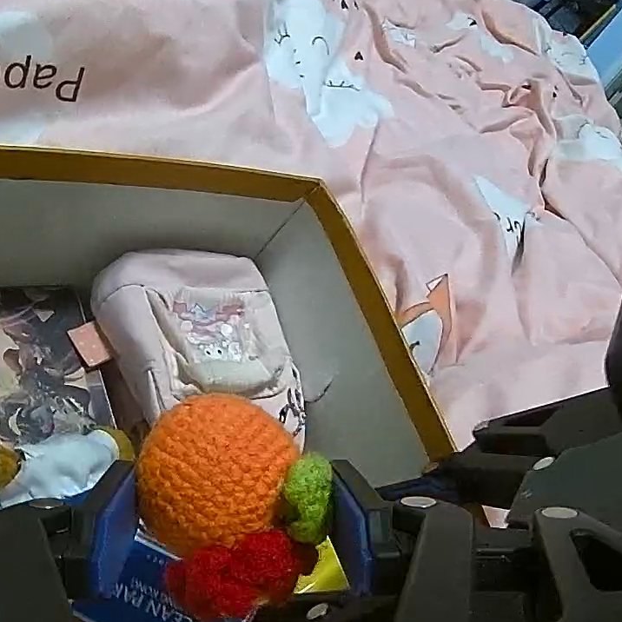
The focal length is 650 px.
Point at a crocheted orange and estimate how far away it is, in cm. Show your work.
Pixel: (214, 461)
Opposite edges: (181, 556), (240, 398)
Size in pixels = sqrt((240 - 181)^2 + (556 - 398)^2) = 169 px
True size: about 3.8 cm
Distance = focal length * true size / size in pixels = 650 * 3.8 / 169 = 14.6 cm
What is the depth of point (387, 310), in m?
0.280
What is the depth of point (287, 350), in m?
0.321
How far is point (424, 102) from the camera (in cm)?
65.8
